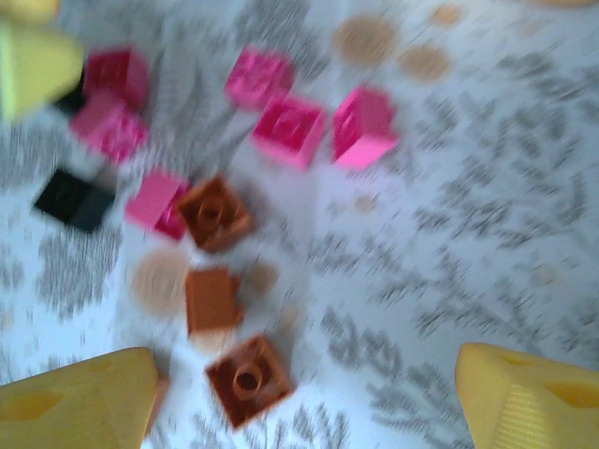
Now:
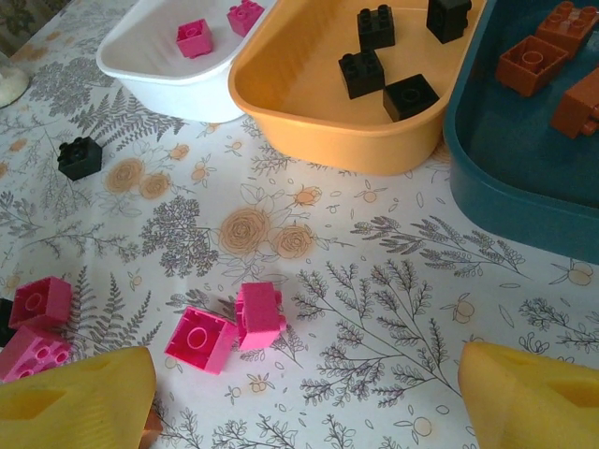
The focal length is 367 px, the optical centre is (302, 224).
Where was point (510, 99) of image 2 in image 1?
out of view
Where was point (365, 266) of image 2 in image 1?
[509, 104]
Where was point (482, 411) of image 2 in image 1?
on the gripper
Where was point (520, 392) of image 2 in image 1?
on the gripper
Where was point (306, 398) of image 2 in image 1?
[420, 225]
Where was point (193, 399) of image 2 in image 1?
[290, 206]
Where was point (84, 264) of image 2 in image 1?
[163, 46]
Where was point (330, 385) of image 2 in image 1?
[450, 218]
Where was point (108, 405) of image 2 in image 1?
on the gripper
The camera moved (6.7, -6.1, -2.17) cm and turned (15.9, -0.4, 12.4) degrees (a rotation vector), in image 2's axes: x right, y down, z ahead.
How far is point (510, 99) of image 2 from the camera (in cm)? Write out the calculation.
Same point in image 1: out of view, so can't triangulate
Depth by eye ≈ 27.2 cm
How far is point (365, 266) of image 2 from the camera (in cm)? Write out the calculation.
Same point in image 1: (509, 104)
Lens distortion: small
Without the rotation = (509, 104) rotated by (-15.9, 0.4, -12.4) degrees = (481, 170)
Parallax in x = 481 - 365 = 116 px
Pixels from centre = 481 - 302 = 179 px
Depth = (focal length × move right - pixels from centre × move ahead) / parallax = (367 × 6.7 - 179 × (-2.17)) / 116 = (2458.9 - (-388.43)) / 116 = 2847.33 / 116 = 24.5 cm
